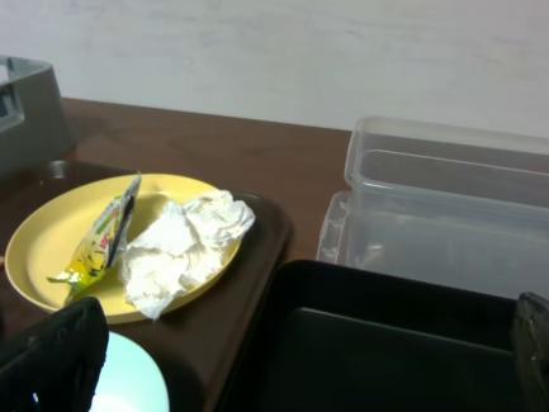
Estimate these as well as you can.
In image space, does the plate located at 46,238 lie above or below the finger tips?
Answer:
Above.
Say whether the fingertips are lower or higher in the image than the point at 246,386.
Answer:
Higher.
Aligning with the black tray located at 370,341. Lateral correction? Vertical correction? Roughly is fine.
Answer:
Right 5 centimeters, down 15 centimeters.
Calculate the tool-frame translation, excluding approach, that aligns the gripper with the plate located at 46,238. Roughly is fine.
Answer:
Left 22 centimeters, down 12 centimeters.
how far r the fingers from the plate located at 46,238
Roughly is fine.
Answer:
About 34 centimeters.
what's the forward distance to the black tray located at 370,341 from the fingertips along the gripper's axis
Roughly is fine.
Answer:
About 15 centimeters.
